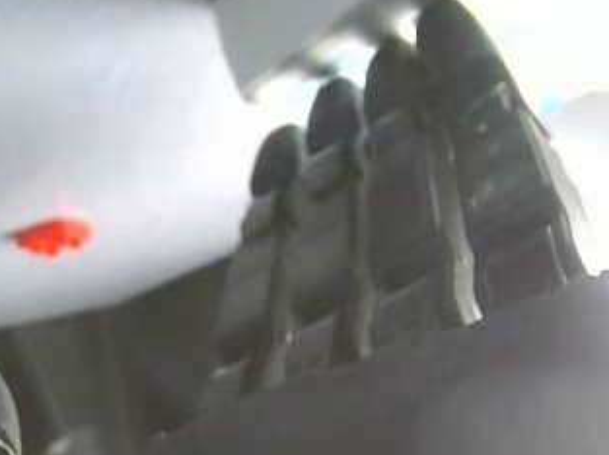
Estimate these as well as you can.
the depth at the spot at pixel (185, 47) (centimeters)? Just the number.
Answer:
20.0
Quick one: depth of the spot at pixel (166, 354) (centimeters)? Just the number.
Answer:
72.4
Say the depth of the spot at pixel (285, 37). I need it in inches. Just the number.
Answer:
6.1
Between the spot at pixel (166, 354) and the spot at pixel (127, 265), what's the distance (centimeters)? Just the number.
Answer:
22.2
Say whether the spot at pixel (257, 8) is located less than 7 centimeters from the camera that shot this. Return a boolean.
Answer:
false
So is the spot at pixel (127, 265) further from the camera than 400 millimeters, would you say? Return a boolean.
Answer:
true
